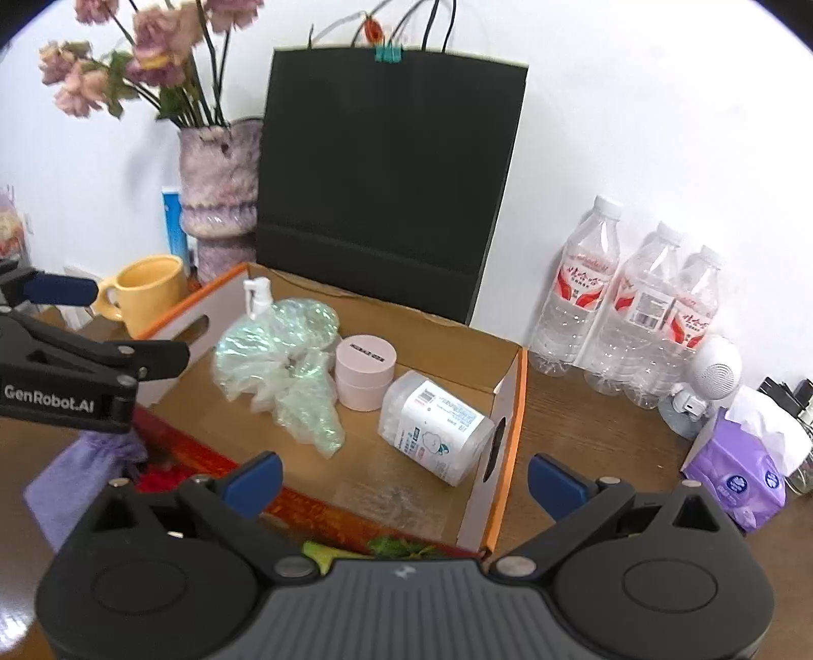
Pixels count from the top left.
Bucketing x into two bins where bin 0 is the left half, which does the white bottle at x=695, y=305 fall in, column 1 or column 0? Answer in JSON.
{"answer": "column 1"}
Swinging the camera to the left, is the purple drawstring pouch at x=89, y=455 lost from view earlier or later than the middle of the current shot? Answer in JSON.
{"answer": "later"}
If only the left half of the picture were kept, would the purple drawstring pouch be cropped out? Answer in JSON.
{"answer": "no"}
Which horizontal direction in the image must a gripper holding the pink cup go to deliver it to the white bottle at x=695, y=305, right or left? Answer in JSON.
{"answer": "right"}
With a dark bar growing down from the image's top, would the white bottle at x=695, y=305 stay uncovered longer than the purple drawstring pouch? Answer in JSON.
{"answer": "no"}
